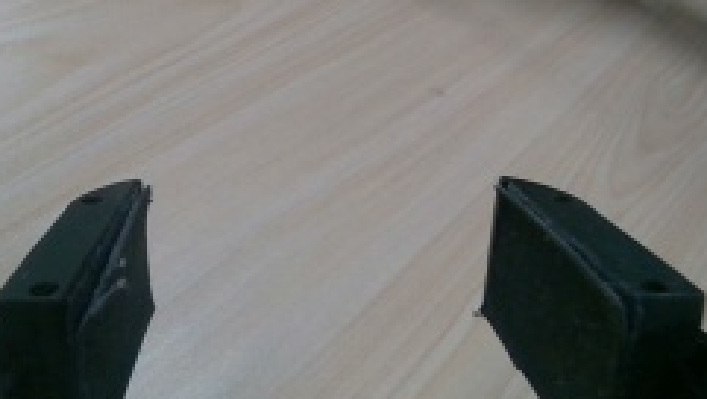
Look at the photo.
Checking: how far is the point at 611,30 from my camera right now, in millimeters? approx. 369 millimeters
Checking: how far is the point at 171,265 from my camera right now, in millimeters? approx. 179 millimeters
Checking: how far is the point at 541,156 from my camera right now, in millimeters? approx. 273 millimeters
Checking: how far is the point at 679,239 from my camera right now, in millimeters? approx. 270 millimeters
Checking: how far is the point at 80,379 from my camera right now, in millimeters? approx. 67 millimeters
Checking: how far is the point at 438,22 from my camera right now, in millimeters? approx. 314 millimeters
